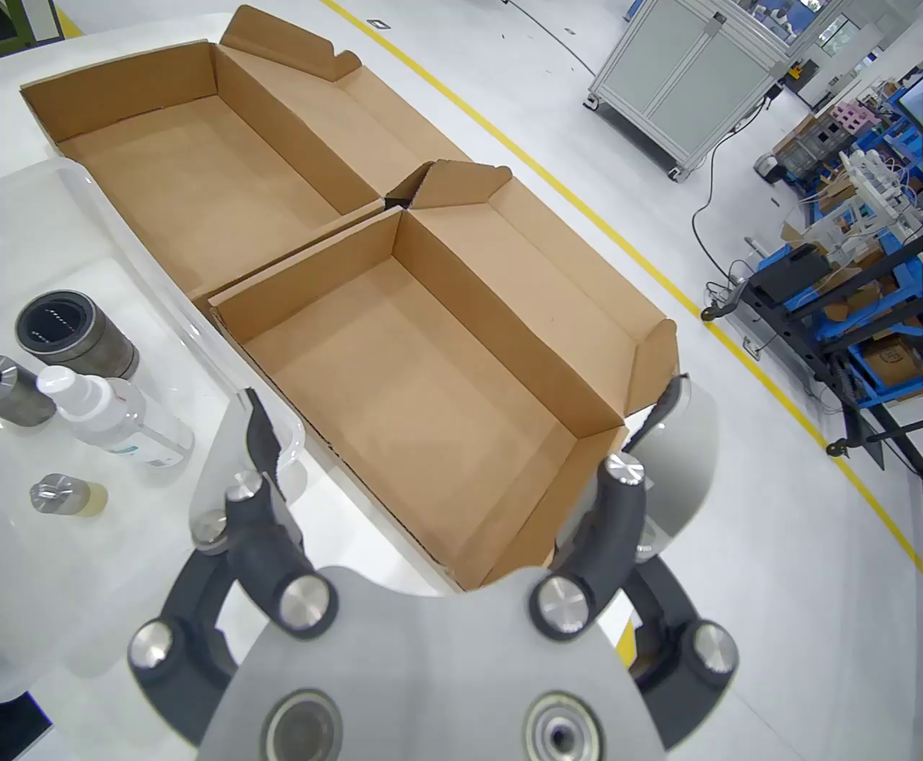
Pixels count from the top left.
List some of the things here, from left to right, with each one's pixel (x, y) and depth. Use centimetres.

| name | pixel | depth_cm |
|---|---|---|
| open cardboard box | [246, 151] | 41.5 |
| open cardboard box | [474, 362] | 39.3 |
| gray metal cabinet | [684, 73] | 204.9 |

